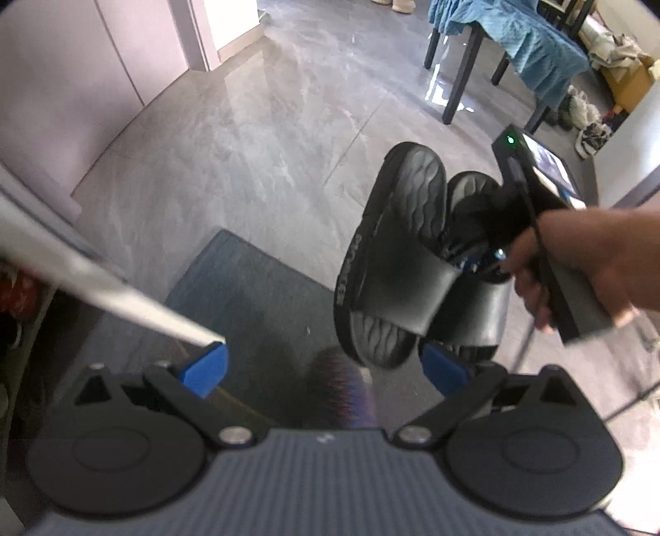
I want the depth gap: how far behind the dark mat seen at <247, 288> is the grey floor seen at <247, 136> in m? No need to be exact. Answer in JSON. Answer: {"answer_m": 0.15}
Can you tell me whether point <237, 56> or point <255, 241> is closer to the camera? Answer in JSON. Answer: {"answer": "point <255, 241>"}
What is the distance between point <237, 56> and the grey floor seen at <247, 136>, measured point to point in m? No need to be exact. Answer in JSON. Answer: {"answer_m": 0.50}
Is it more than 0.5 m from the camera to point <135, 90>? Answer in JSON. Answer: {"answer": true}
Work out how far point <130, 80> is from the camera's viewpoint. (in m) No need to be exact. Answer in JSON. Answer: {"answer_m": 0.70}
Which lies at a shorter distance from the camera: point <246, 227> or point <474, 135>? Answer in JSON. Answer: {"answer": "point <246, 227>"}
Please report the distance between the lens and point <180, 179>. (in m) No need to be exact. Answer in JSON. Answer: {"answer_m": 0.72}
